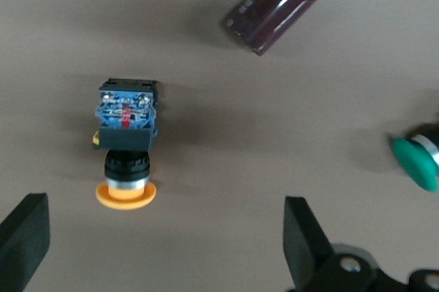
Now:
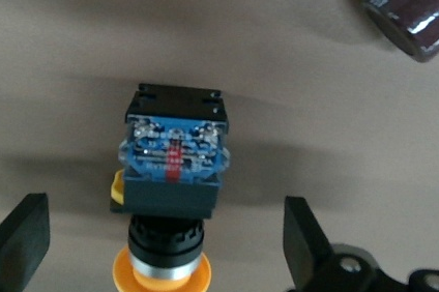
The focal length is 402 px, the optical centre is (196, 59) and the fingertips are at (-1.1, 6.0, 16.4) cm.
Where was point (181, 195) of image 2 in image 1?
[131, 137]
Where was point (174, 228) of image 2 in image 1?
[129, 158]
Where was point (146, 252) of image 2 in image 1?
[113, 173]
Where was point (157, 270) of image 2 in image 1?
[120, 183]
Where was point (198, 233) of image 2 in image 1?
[145, 161]
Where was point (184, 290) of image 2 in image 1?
[138, 198]
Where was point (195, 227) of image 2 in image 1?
[142, 157]
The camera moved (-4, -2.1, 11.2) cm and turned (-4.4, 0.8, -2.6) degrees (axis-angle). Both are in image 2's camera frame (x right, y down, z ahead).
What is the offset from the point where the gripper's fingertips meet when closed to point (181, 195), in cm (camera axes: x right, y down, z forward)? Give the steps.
Match in image 1: (131, 137)
Lens distortion: small
Without the rotation = (131, 137) rotated by (4.4, -0.8, 2.6) degrees = (123, 102)
Disparity in y = 102 - 195 = -93 px
Pixels from centre = 102 - 59 = 43 px
Depth = (focal length * move down - pixels from centre * move ahead) / disparity = (402 * (-2.1) - 43 * 11.2) / (-93) = (-844.2 - 481.6) / (-93) = -1325.8 / (-93) = 14.3 cm
Right of the camera = (x - centre x) * depth / focal length = (181 - 196) * 14.3 / 402 = -0.5 cm
Down from the camera = (y - centre y) * depth / focal length = (195 - 59) * 14.3 / 402 = 4.8 cm
From the fingertips = (right, down, depth) - fingertips = (-0.5, 4.8, 14.3) - (-1.1, 6.0, 16.4) = (0.6, -1.2, -2.1) cm
Would the fingertips close on that exact spot? maybe
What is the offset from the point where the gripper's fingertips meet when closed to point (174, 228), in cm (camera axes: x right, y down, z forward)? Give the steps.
Match in image 1: (129, 158)
Lens distortion: small
Without the rotation = (129, 158) rotated by (4.4, -0.8, 2.6) degrees = (121, 123)
Disparity in y = 123 - 228 = -105 px
Pixels from centre = 123 - 59 = 64 px
Depth = (focal length * move down - pixels from centre * move ahead) / disparity = (402 * (-2.1) - 64 * 11.2) / (-105) = (-844.2 - 716.8) / (-105) = -1561 / (-105) = 14.9 cm
Right of the camera = (x - centre x) * depth / focal length = (174 - 196) * 14.9 / 402 = -0.8 cm
Down from the camera = (y - centre y) * depth / focal length = (228 - 59) * 14.9 / 402 = 6.3 cm
From the fingertips = (right, down, depth) - fingertips = (-0.8, 6.3, 14.9) - (-1.1, 6.0, 16.4) = (0.3, 0.3, -1.5) cm
Would the fingertips close on that exact spot? yes
